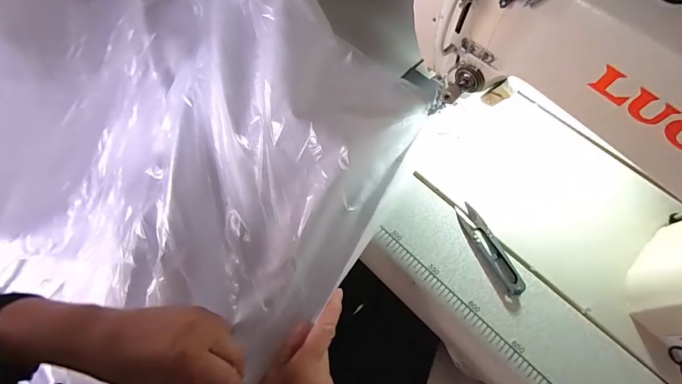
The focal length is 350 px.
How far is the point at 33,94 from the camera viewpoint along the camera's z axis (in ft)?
1.701

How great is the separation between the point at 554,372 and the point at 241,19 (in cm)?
49.6

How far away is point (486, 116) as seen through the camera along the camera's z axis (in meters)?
0.441

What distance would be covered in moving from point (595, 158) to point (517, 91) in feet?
0.404

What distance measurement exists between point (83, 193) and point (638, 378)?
685 mm

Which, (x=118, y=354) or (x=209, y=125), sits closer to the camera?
(x=118, y=354)

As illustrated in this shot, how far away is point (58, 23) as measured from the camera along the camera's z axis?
49.9 centimetres

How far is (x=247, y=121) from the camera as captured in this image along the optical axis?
380mm

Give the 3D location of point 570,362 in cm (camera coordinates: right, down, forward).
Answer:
(21.2, 15.8, 32.3)

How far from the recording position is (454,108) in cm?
43.7

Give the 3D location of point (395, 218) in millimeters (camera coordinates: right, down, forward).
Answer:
(60, 29, 380)

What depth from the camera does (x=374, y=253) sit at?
14.53 inches

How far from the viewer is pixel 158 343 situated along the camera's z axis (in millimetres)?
271

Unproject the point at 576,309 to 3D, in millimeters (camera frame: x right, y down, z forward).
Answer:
(231, 115, 342)

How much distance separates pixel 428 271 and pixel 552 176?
20.8cm

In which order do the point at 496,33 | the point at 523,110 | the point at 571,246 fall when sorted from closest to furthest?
the point at 496,33 < the point at 571,246 < the point at 523,110

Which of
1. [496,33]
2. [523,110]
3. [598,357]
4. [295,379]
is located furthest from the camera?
[523,110]

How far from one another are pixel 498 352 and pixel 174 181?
376mm

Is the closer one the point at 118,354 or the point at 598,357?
the point at 118,354

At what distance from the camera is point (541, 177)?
1.395 ft

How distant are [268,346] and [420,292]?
16.0 centimetres

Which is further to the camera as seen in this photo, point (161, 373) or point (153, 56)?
point (153, 56)

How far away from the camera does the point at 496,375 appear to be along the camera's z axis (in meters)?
0.327
